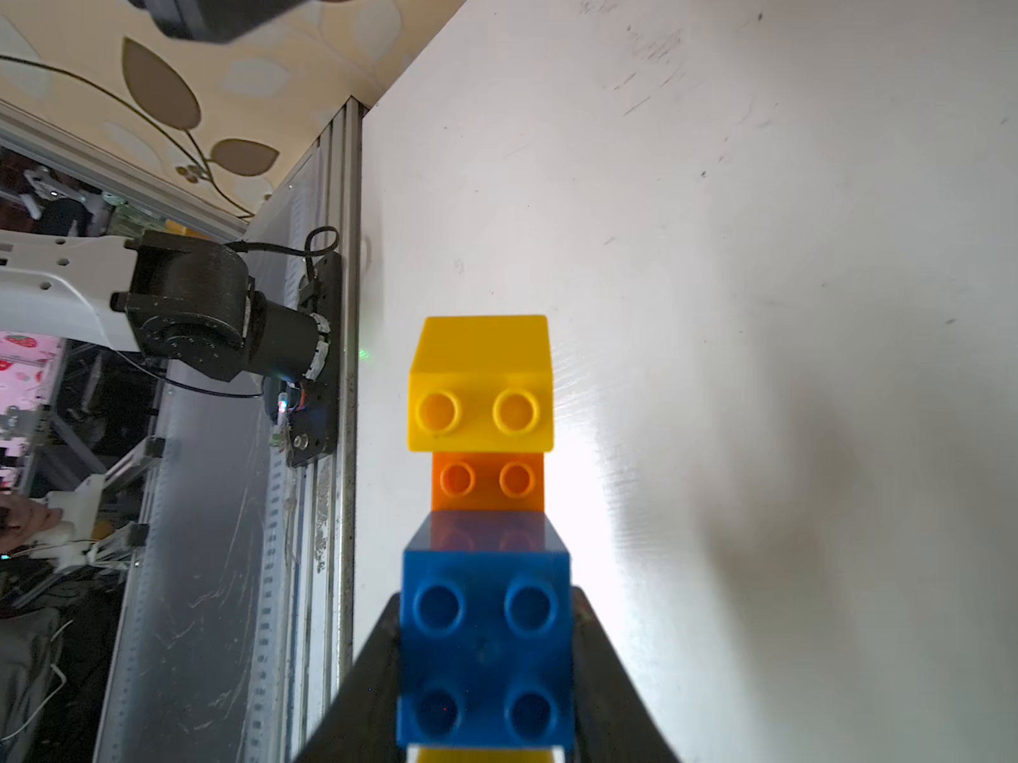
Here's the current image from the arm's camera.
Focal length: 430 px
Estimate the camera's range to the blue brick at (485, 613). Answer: The blue brick at (485, 613) sits about 7.8 cm away.
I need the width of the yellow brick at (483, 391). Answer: 3.2 cm, roughly.
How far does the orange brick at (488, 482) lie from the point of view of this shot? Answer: Estimated at 10.4 cm.
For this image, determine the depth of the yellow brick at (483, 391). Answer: 9.5 cm or so.
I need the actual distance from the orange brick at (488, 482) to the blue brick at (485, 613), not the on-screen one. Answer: Somewhere around 3.1 cm.
